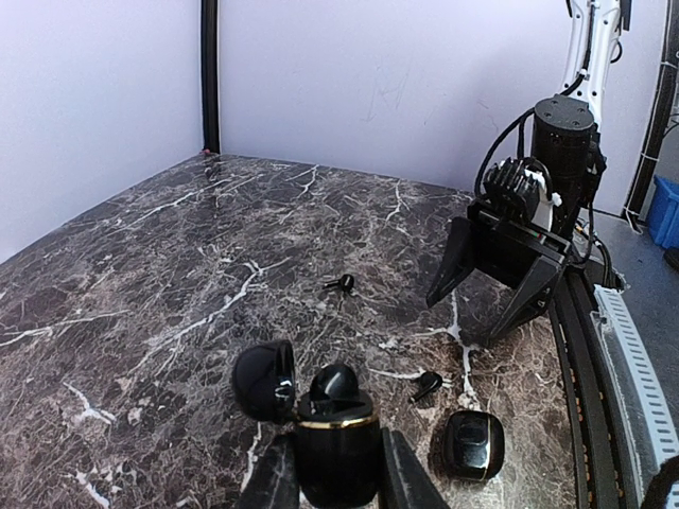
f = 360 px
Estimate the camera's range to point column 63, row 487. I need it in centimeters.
It's roughly 16.6 centimeters from the lens.
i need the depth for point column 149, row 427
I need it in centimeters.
Maybe 22.3 centimeters.
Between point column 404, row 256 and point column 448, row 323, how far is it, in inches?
Roughly 5.0 inches in a straight line.
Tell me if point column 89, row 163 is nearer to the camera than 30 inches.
Yep
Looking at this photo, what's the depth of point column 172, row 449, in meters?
The depth is 0.212 meters.
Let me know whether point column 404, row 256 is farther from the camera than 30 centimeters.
Yep
